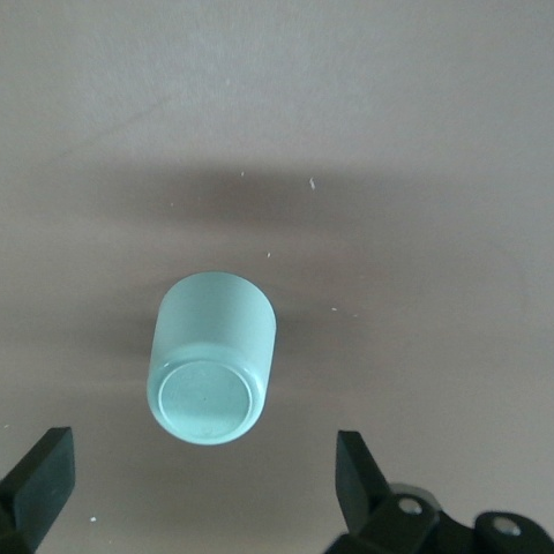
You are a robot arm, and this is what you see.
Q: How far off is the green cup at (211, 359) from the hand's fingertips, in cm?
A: 4.6 cm from the fingertips.
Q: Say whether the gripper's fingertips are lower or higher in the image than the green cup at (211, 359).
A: The gripper's fingertips are lower in the image.
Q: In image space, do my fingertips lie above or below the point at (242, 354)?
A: In the picture, the fingertips are below the point at (242, 354).
